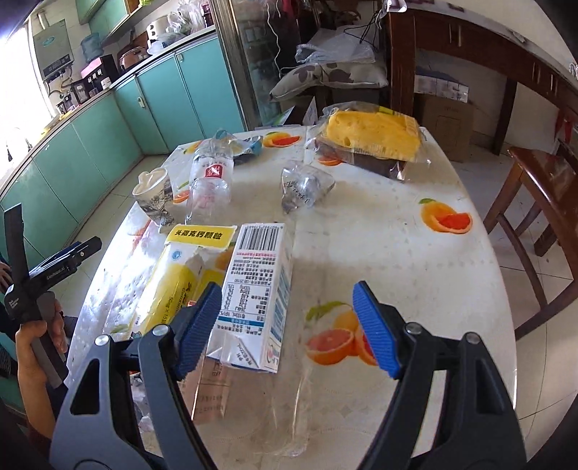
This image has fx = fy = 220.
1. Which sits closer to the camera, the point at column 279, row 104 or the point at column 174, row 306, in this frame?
The point at column 174, row 306.
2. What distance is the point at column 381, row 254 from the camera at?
About 199 mm.
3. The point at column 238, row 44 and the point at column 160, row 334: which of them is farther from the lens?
The point at column 238, row 44.
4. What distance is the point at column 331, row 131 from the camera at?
About 267 mm.
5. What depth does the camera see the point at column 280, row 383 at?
About 140 mm.
